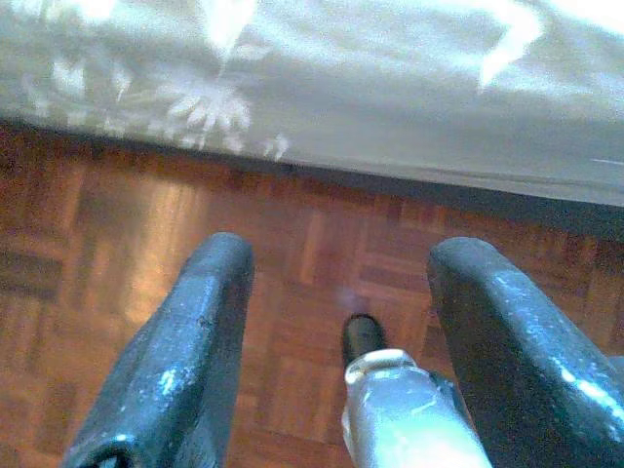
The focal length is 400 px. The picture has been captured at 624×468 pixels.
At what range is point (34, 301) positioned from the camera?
694 millimetres

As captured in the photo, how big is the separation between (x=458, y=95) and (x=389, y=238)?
0.420 metres

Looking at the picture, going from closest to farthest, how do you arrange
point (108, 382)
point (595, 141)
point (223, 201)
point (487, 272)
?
1. point (108, 382)
2. point (487, 272)
3. point (595, 141)
4. point (223, 201)

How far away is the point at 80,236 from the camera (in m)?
0.696

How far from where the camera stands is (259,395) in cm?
66.8

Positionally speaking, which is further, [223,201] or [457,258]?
[223,201]

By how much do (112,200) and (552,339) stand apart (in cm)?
75.6

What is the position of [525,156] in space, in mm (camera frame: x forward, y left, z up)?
(306, -165, 62)

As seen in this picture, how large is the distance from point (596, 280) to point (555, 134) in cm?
52.0

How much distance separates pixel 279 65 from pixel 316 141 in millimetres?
83

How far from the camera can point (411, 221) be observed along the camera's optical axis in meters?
0.678

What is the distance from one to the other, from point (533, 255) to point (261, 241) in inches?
18.59

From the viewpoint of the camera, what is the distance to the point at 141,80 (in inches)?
12.08

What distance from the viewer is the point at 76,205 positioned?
0.700 meters

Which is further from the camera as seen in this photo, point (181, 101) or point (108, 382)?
point (181, 101)

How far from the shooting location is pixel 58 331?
0.689 meters

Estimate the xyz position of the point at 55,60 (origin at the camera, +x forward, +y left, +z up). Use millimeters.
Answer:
(306, 208, 139)

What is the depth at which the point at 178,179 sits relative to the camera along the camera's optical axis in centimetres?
69.3

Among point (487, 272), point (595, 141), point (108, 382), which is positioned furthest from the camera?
point (595, 141)

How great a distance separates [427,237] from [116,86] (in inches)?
20.49

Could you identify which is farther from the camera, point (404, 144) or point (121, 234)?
point (121, 234)

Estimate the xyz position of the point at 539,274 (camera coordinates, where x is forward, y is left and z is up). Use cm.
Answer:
(67.1, -38.7, -6.7)

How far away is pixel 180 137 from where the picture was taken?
0.388 metres
